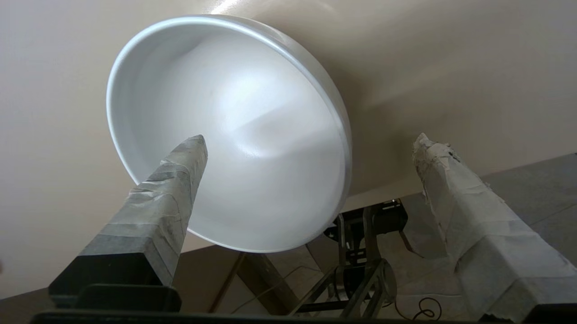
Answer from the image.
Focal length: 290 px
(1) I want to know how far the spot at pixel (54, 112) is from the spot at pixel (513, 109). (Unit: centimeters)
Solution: 28.3 cm.
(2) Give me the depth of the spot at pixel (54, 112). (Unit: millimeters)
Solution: 208 mm.
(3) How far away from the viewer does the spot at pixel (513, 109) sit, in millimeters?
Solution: 130 mm.
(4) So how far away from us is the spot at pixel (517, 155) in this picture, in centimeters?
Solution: 14.1 cm.
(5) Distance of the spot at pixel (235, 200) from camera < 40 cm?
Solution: Yes.
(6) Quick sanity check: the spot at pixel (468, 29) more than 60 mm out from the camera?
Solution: Yes.
